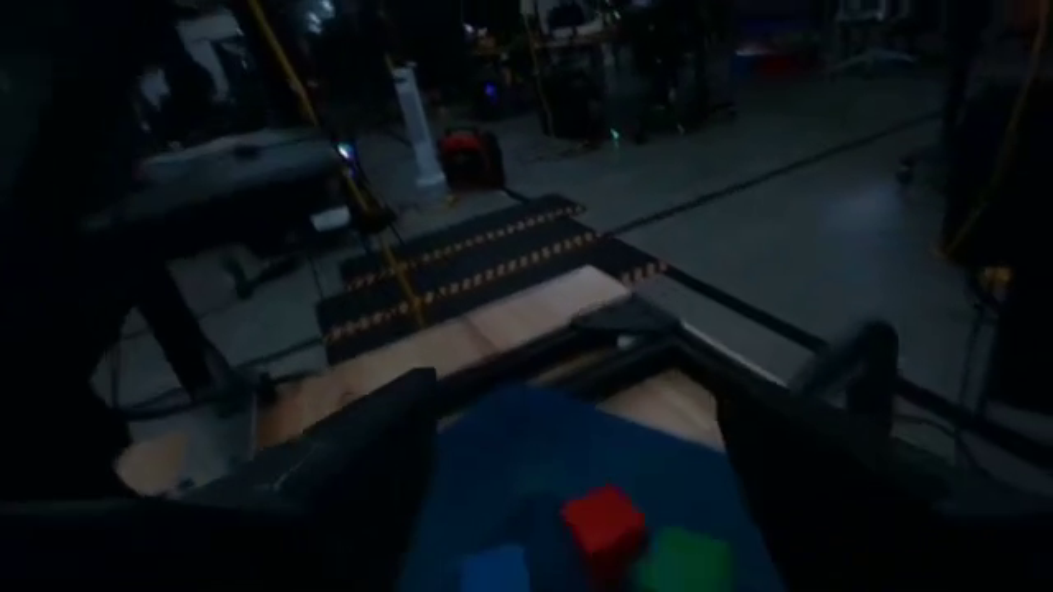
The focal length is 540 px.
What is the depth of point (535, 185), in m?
3.72
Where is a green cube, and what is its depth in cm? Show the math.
Pixel: (685, 566)
Opposite edges: (642, 559), (731, 559)
Size in the image = 731 - 642 = 89 px
True size ≈ 3.5 cm
Depth = focal length * true size / size in the image = 540 * 3.5 / 89 = 21.2 cm
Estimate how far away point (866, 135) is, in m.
3.27
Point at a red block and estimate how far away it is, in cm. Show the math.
Pixel: (601, 517)
Opposite edges: (581, 548), (643, 519)
Size in the image = sqrt((643 - 581)^2 + (548 - 519)^2) = 68 px
True size ≈ 2.9 cm
Depth = focal length * true size / size in the image = 540 * 2.9 / 68 = 23.0 cm
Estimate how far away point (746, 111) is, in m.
4.38
